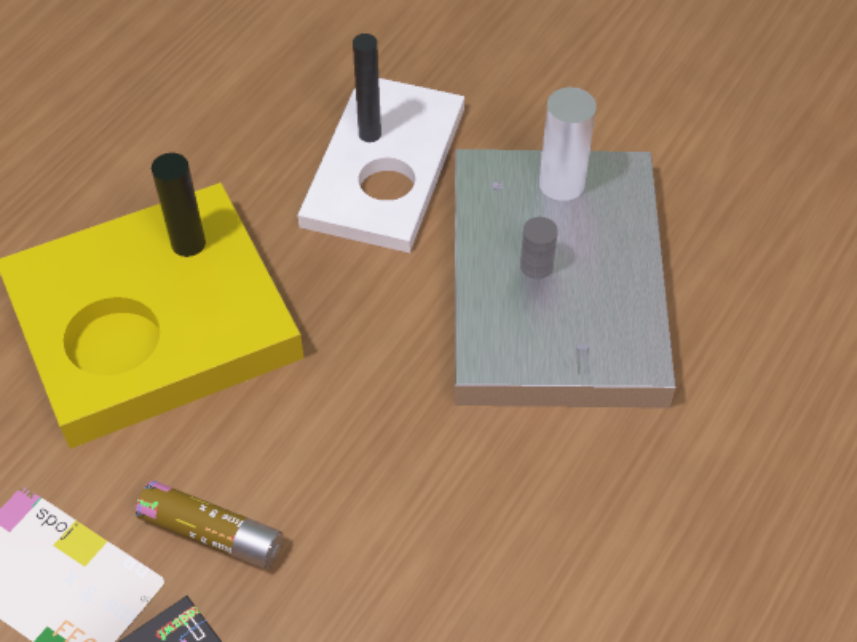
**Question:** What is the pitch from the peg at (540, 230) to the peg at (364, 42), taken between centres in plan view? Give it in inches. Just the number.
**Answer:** 5.1

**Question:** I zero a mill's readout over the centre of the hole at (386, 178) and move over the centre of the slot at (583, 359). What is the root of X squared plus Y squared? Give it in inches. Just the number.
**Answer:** 6.1

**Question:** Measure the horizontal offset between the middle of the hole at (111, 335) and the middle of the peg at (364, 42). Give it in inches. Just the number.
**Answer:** 7.3

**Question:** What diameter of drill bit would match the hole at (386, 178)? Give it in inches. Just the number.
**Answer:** 1.2

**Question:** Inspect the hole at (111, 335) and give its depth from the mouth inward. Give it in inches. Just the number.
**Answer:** 0.5

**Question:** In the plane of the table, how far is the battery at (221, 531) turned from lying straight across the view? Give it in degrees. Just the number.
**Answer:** 23

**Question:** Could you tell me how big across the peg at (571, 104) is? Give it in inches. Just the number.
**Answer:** 1.0

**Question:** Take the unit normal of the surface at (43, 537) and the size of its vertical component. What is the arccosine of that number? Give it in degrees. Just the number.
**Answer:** 0

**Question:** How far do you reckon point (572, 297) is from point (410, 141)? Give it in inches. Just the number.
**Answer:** 5.4

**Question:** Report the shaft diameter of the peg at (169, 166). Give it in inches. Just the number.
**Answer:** 0.7

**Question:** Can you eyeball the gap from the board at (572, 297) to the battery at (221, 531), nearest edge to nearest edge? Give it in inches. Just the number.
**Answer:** 4.2

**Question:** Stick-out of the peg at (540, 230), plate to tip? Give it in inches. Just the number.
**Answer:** 1.1

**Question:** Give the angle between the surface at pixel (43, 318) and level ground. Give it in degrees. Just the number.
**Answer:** 0

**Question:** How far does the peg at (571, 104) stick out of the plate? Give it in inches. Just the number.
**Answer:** 2.2

